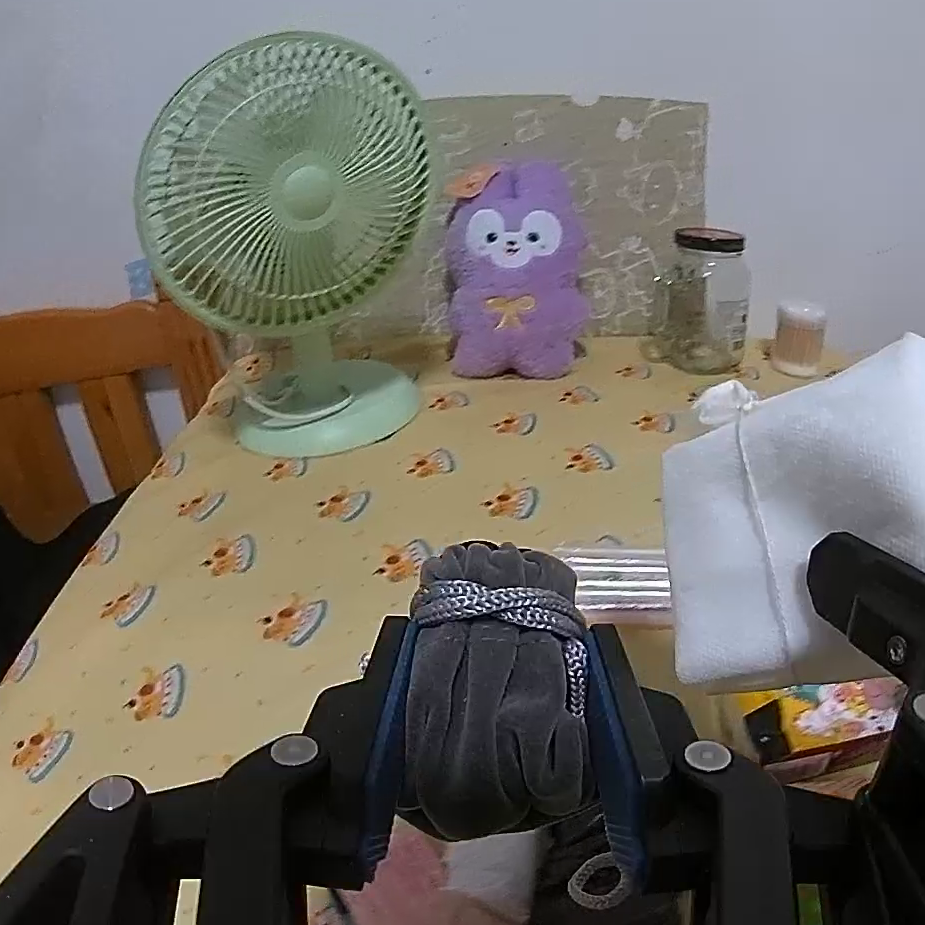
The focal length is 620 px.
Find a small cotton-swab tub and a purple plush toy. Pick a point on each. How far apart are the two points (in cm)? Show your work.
Small cotton-swab tub: at (801, 337), depth ≈ 57.8 cm
Purple plush toy: at (511, 272), depth ≈ 56.4 cm
Offset across the image ≈ 30.9 cm
Depth offset = 57.8 − 56.4 = 1.4 cm
Distance = √(offset across the image² + depth offset²) = √(30.9² + 1.4²) = 30.9 cm
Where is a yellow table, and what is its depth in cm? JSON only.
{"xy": [286, 537], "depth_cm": 39.6}
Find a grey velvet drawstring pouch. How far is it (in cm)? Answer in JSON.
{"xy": [492, 708], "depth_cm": 10.1}
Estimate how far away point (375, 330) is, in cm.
69.6
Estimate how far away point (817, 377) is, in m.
0.589
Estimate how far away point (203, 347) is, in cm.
65.8
